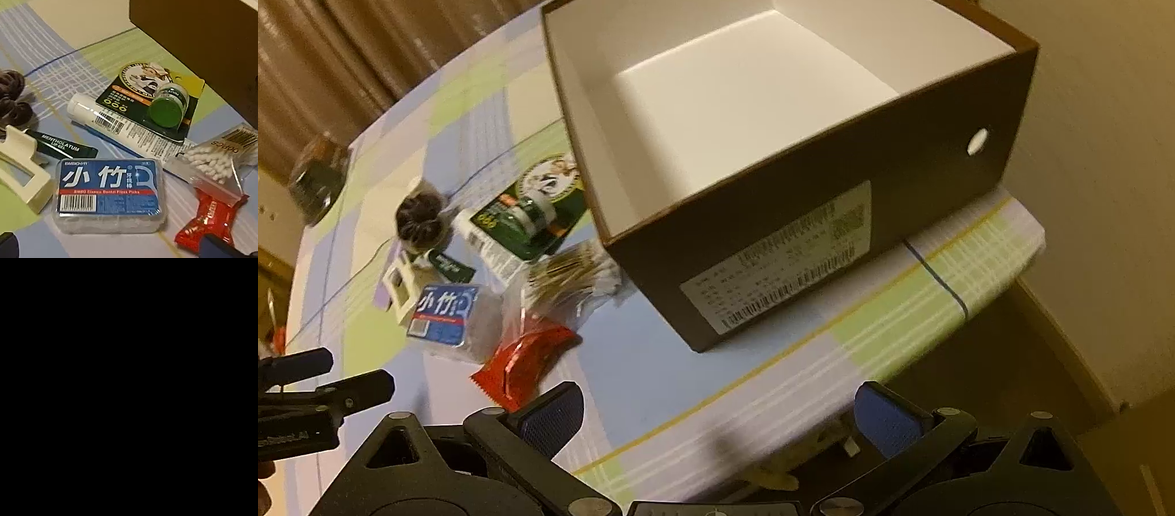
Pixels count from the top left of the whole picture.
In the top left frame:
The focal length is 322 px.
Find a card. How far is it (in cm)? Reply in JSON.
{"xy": [164, 99], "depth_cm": 28.0}
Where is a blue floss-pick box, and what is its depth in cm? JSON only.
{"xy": [111, 193], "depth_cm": 24.1}
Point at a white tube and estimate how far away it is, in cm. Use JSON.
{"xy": [116, 128], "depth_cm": 28.9}
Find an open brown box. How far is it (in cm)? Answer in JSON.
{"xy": [206, 26], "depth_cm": 30.1}
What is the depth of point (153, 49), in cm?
38.9
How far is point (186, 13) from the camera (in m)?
0.316
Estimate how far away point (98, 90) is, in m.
0.345
